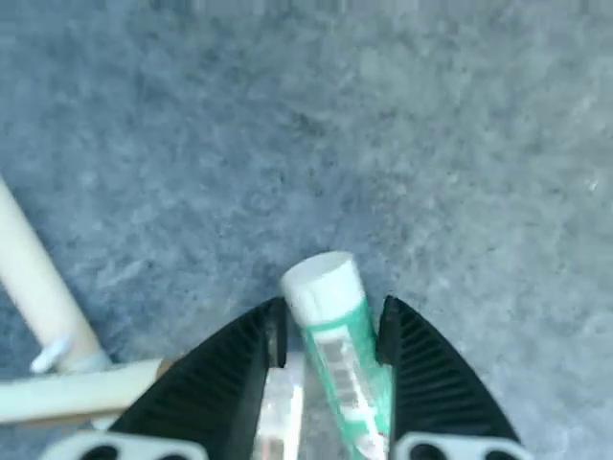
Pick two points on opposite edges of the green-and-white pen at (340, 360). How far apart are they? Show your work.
Real span ~ 1.7 cm
Opposite edges: (316, 369), (374, 348)
Apparent span = sqrt((374 - 316)**2 + (369 - 348)**2) = 62 px
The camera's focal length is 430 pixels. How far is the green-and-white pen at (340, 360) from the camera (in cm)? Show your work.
Depth = focal length * real span / apparent span = 430 * 1.7 / 62 = 11.8 cm
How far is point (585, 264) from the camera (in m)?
0.130
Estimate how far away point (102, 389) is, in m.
0.108
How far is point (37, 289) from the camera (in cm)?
11.6
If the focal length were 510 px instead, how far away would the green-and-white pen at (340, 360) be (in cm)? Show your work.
Depth = focal length * real span / apparent span = 510 * 1.7 / 62 = 14.0 cm
